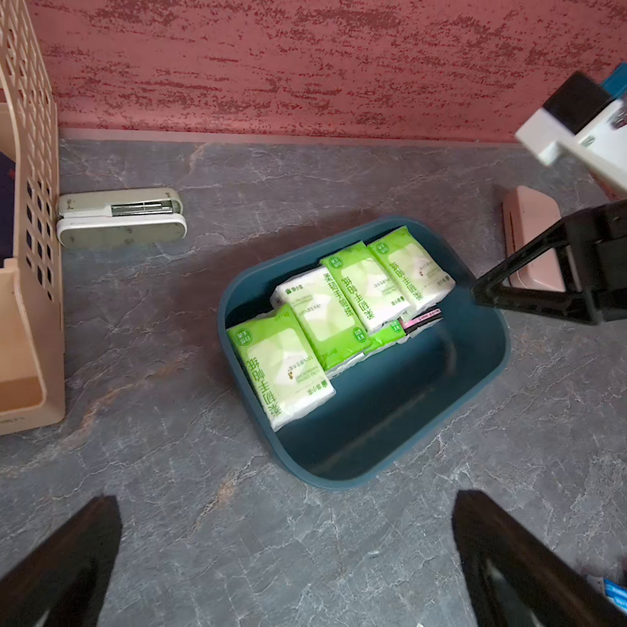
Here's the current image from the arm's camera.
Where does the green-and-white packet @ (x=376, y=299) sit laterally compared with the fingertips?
right 7.6 centimeters

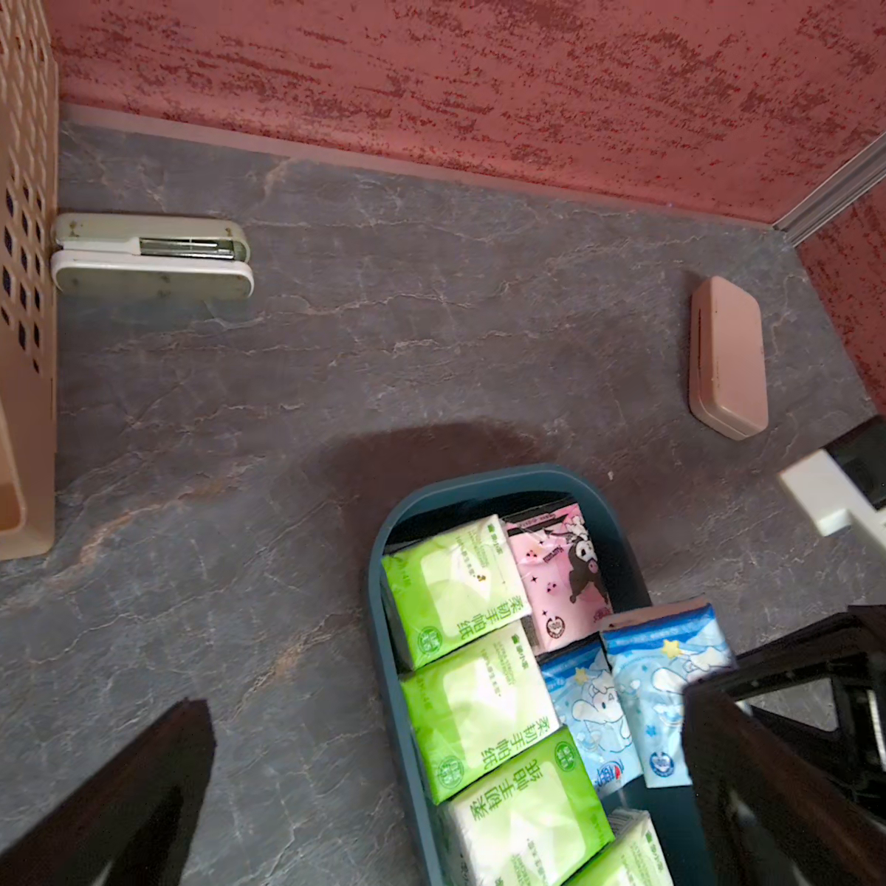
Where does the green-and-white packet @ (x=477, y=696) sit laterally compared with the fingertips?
right 1.3 centimeters

